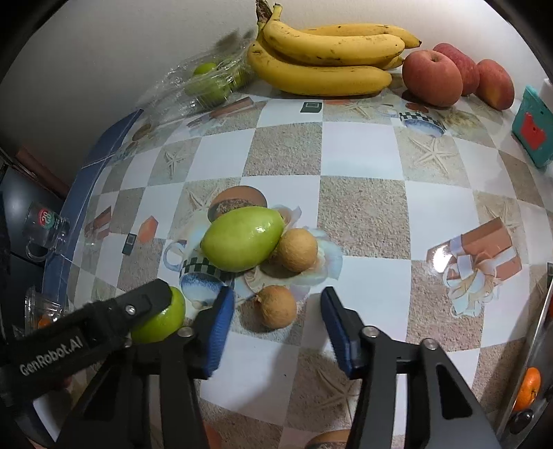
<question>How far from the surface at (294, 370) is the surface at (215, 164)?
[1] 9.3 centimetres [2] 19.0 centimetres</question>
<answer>[2] 19.0 centimetres</answer>
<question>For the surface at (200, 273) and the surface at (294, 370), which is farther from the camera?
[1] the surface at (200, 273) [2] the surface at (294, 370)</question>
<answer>[1] the surface at (200, 273)</answer>
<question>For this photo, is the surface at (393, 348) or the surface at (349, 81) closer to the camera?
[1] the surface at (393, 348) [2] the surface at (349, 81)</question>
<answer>[1] the surface at (393, 348)</answer>
